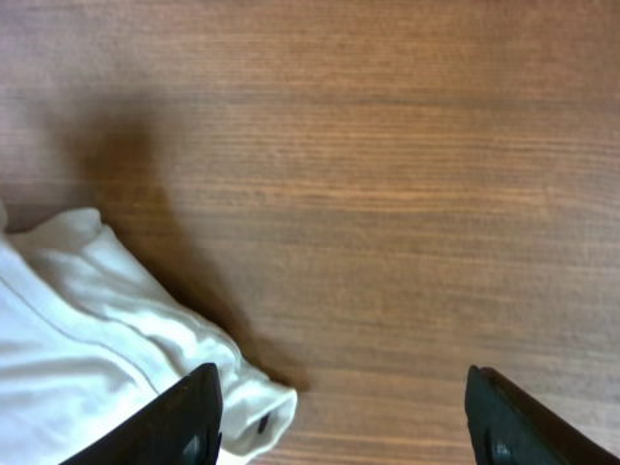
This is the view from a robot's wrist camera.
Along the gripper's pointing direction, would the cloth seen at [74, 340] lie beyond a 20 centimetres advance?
Nope.
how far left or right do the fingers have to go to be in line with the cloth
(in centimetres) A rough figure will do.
left 13
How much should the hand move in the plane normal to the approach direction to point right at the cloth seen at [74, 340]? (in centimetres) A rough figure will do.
left 13 / down 5
